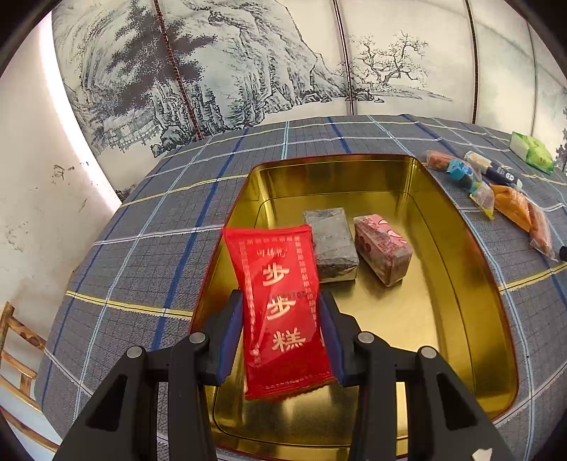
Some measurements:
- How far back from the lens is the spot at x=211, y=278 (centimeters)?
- 12.9 centimeters
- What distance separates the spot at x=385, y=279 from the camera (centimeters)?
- 14.6 centimeters
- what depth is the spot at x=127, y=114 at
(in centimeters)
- 52.0 centimeters
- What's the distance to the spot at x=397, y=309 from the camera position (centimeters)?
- 13.9 centimeters
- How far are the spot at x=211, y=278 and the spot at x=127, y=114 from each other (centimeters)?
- 78.1 centimeters
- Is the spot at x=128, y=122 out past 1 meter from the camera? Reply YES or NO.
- NO
